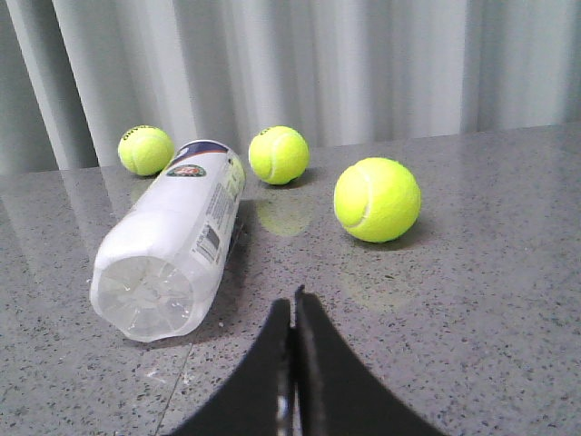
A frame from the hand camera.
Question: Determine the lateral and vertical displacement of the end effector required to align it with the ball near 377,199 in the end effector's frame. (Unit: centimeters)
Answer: right: 6.1, down: 3.8

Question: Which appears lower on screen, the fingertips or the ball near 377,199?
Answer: the fingertips

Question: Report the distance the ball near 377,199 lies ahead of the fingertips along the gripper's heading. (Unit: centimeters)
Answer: 20.9

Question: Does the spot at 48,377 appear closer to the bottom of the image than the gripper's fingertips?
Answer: yes

